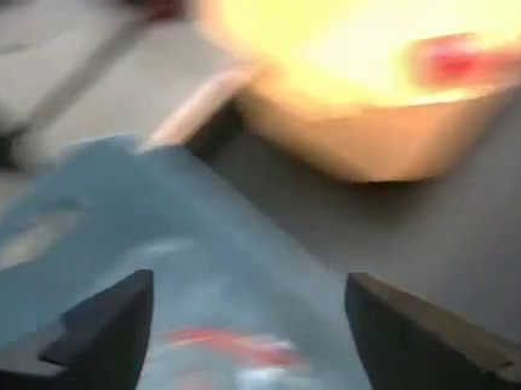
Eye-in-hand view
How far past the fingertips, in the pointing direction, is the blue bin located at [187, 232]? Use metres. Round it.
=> That'd be 0.19 m.
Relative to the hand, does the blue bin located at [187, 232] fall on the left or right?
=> Left, that's it.
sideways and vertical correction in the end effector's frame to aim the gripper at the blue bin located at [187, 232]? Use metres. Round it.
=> It's 0.03 m left and 0.06 m down in the gripper's frame.
